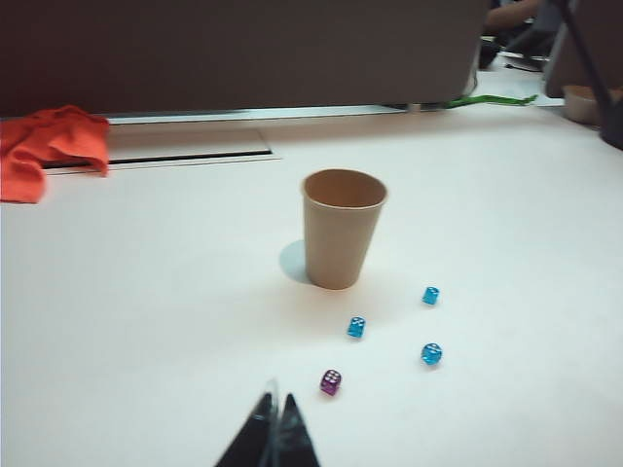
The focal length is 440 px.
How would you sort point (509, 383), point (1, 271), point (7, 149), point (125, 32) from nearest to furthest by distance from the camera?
1. point (509, 383)
2. point (1, 271)
3. point (7, 149)
4. point (125, 32)

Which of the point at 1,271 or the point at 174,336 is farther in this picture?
the point at 1,271

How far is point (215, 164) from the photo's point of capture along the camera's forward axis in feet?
1.945

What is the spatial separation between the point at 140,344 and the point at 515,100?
2.973 feet

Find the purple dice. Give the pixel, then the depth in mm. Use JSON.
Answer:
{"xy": [331, 382], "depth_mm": 309}

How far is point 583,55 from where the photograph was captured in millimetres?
820

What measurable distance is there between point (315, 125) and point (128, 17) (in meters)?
0.309

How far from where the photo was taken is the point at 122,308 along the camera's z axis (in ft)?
1.193

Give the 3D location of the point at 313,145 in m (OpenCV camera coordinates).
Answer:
(-0.009, -0.137, 0.676)

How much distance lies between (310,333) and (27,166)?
1.280 ft

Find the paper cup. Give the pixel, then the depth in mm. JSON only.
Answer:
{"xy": [341, 229], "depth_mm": 362}

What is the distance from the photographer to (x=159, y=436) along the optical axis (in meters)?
0.279

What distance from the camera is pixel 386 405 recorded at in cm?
31.3

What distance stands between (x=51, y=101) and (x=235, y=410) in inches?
21.09

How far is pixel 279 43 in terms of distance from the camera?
668 mm

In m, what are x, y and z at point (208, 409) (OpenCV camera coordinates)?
(-0.074, 0.117, 0.298)

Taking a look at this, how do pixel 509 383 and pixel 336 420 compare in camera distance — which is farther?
pixel 509 383

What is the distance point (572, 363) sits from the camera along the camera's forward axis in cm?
36.1

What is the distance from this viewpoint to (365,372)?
33.5 centimetres
